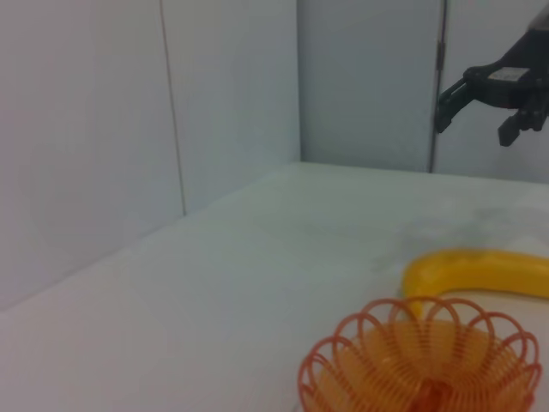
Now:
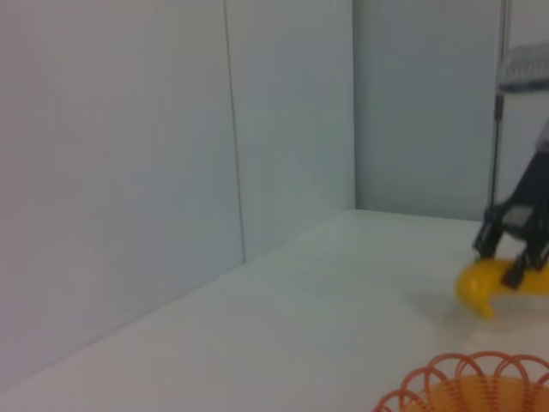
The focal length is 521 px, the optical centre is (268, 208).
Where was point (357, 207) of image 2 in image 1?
[302, 159]
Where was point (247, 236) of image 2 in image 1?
[187, 189]
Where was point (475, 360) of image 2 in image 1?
[408, 305]
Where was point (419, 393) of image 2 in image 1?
[353, 339]
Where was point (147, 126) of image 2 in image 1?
[71, 68]
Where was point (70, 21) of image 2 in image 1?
out of view
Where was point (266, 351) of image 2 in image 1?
[204, 304]
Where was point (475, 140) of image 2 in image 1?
[417, 90]
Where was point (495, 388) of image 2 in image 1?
[427, 331]
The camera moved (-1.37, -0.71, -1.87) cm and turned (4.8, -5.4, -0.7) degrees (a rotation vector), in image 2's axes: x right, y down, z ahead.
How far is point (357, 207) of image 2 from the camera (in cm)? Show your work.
In image 1: (302, 159)
Lens distortion: small
Without the rotation = (302, 159) rotated by (-4.8, 5.4, 0.7) degrees = (352, 203)
Disparity in x = 352 - 357 = -5 px, too small to triangulate
Depth ~ 110.8 cm
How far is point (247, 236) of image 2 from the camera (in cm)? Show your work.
In image 1: (187, 189)
Lens distortion: small
Without the rotation = (187, 189) rotated by (-4.8, 5.4, 0.7) degrees = (237, 232)
Disparity in x = 237 - 247 = -10 px
Pixels from centre = 237 - 268 = -31 px
Depth = (focal length * move right - pixels from centre * move ahead) / disparity = (521 * (-1.37) - (-31) * (-1.87)) / (-10) = (-713.77 - 57.97) / (-10) = -771.74 / (-10) = 77.2 cm
